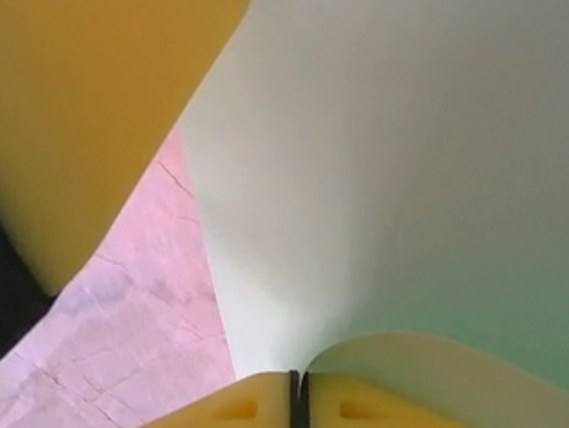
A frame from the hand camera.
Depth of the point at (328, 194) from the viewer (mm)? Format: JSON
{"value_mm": 95}
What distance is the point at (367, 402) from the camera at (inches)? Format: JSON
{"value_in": 3.2}
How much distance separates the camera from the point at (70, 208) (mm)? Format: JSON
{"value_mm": 53}
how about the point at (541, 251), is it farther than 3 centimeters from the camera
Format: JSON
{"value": true}
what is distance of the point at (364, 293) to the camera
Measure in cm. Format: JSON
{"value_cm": 10.0}
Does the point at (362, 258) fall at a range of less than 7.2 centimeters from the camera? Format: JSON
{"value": false}
